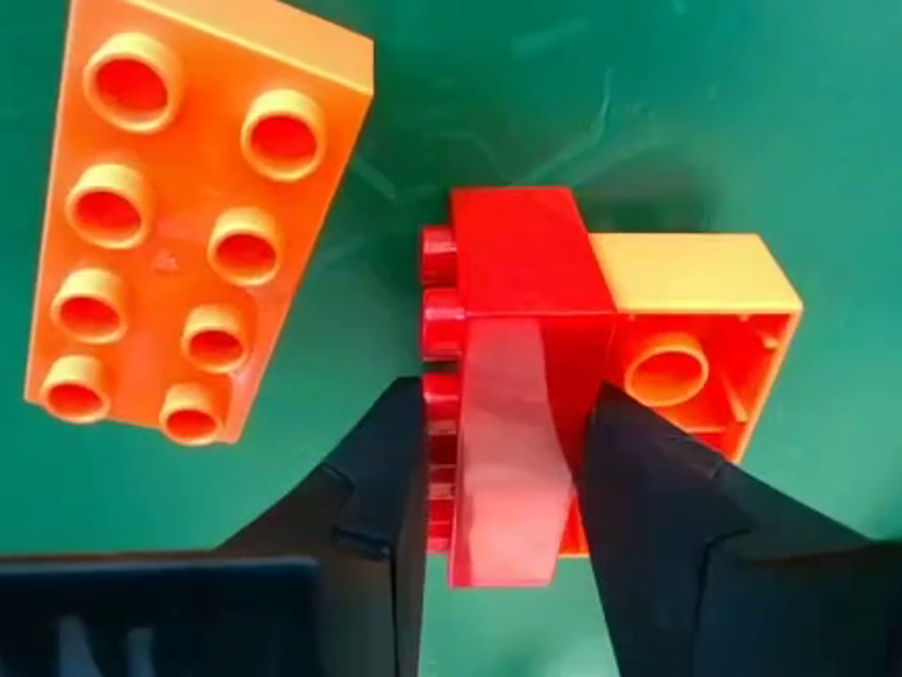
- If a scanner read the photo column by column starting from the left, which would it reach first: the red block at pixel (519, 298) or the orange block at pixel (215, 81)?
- The orange block
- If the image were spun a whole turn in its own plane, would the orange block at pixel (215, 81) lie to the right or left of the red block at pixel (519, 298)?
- Left
